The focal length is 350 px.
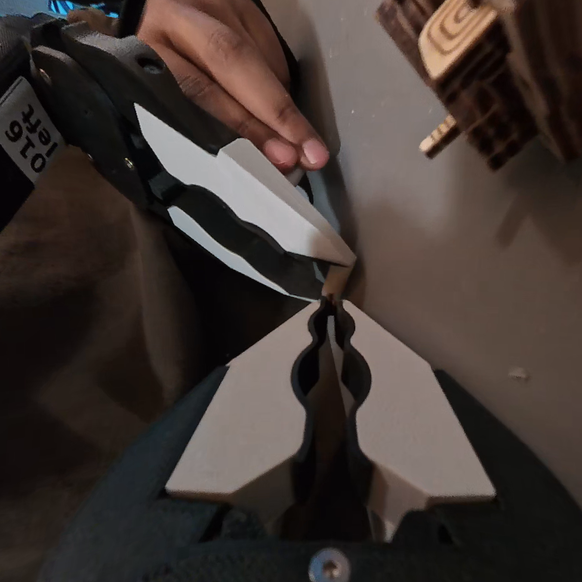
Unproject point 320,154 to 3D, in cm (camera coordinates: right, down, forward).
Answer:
(1.4, -5.7, 15.6)

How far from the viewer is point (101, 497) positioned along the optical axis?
0.06m

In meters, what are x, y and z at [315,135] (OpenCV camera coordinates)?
(0.012, -0.066, 0.159)

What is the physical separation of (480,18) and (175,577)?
0.09 m

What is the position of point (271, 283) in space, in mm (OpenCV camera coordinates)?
(-8, -2, 177)

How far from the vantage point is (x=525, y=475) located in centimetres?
5.8

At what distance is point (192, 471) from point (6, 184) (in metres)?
0.17

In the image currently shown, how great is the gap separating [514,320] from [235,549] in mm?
71

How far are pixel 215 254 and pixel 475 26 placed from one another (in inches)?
6.46

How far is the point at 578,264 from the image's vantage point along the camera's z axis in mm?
60

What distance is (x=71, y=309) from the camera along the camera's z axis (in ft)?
0.74

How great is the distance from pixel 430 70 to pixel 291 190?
0.09 meters

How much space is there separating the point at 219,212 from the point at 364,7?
0.341 feet

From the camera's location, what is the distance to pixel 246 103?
0.15m

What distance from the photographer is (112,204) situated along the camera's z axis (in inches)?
11.01

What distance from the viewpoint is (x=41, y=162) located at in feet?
0.63

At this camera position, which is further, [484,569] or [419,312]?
[419,312]

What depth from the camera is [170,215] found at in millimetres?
203

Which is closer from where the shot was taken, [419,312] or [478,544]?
[478,544]

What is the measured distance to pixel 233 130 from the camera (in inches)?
5.69
